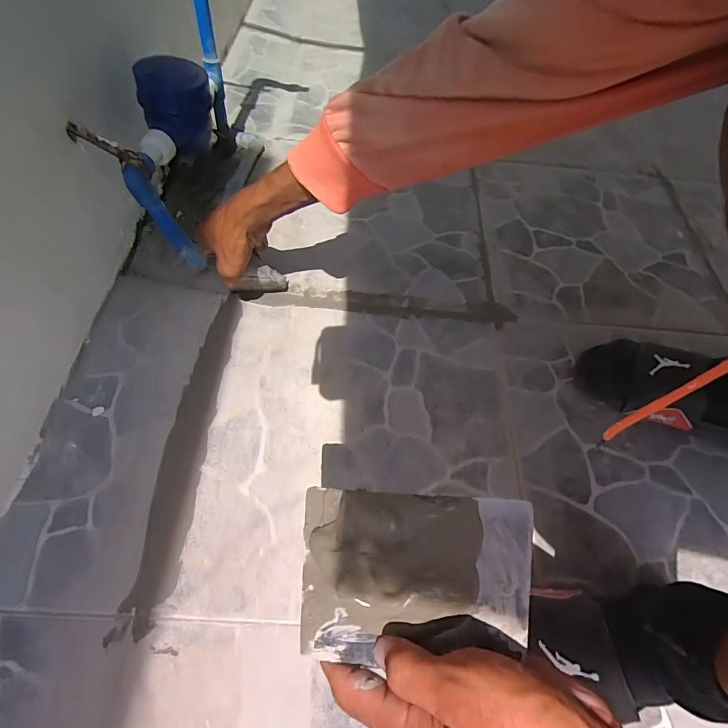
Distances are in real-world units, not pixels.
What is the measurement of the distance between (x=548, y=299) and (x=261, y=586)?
562 mm

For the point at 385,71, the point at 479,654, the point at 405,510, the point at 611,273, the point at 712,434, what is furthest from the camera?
the point at 611,273

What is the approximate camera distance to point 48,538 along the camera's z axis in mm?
390

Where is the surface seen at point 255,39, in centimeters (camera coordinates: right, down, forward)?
(-23.9, -71.6, 86.5)

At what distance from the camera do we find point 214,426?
1.564 feet

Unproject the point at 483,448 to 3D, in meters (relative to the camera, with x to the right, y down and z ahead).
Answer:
(0.147, 0.104, 0.486)

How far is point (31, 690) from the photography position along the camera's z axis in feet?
1.113

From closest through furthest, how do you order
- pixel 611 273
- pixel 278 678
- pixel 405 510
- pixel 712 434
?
1. pixel 405 510
2. pixel 278 678
3. pixel 712 434
4. pixel 611 273

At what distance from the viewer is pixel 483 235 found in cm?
68.1

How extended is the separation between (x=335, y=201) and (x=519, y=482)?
14.88 inches

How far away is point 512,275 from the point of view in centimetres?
63.9

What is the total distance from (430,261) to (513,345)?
189mm

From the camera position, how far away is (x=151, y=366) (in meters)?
0.497

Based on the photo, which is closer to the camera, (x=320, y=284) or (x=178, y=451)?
(x=178, y=451)

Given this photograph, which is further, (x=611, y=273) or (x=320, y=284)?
(x=611, y=273)

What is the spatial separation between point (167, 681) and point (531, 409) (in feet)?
1.607

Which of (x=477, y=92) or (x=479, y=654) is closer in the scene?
(x=479, y=654)

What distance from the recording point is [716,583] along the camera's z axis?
1.399 ft

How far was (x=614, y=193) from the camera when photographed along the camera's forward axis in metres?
0.771

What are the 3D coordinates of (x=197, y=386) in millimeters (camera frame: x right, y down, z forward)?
(-212, 28, 500)

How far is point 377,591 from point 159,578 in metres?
0.287

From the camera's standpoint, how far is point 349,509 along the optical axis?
0.260 m

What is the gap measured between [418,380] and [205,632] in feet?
1.189
